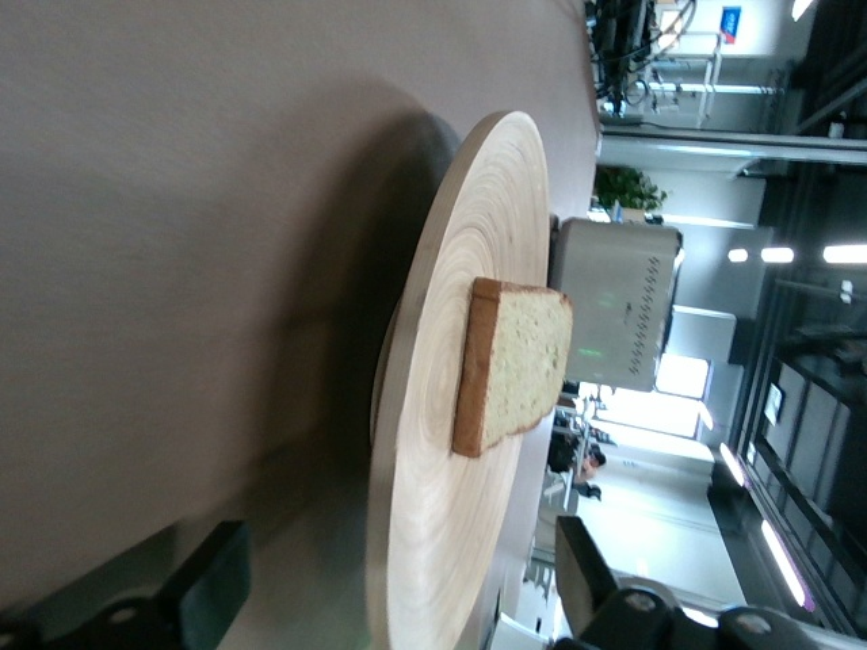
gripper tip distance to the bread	15.9 centimetres.
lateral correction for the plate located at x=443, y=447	Right by 1.3 centimetres.
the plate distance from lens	28.2 centimetres.
